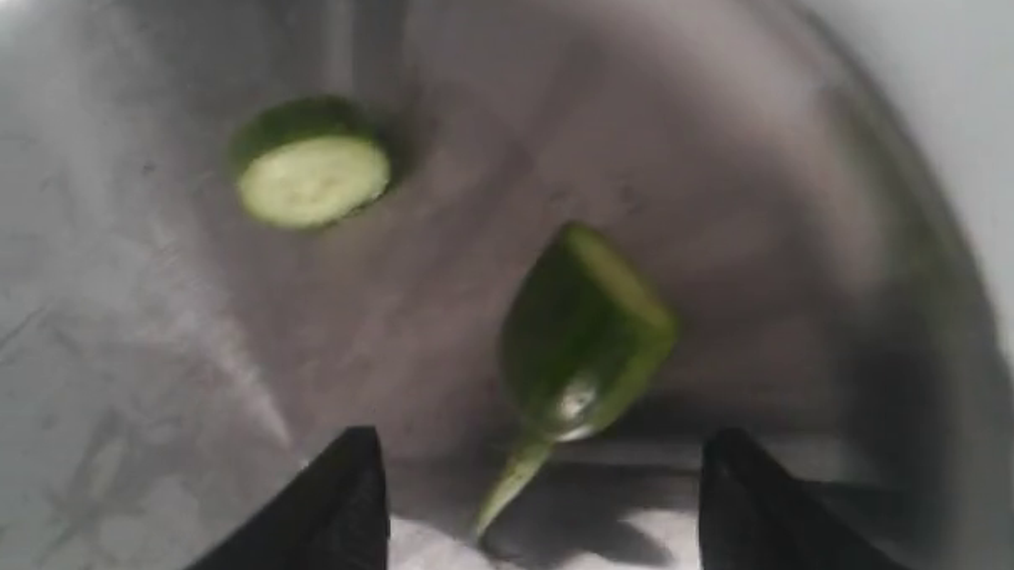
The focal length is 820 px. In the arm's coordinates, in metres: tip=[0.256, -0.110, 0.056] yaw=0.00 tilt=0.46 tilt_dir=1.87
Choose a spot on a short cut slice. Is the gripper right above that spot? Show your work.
Short cut slice: pixel (314, 173)
Where the gripper would land: (568, 453)
Gap right in the image: about -0.041 m
Gap up in the image: about 0.049 m
Image right, in the arm's axes = (cos(yaw), sin(yaw)) = (cos(0.00), sin(0.00)) = (1.000, 0.000)
Image up, in the arm's axes = (-sin(yaw), cos(yaw)) = (0.000, 1.000)
Move = gap right * image right + gap up * image up = -0.041 * (1.000, 0.000) + 0.049 * (0.000, 1.000) = (-0.041, 0.049) m
Target = tip + move = (0.256, -0.110) + (-0.041, 0.049) = (0.215, -0.061) m
Distance to move = sqrt((-0.041)^2 + 0.049^2) = 0.064 m
Lined up (within 0.02 m)? 0.064 >= 0.02, so no
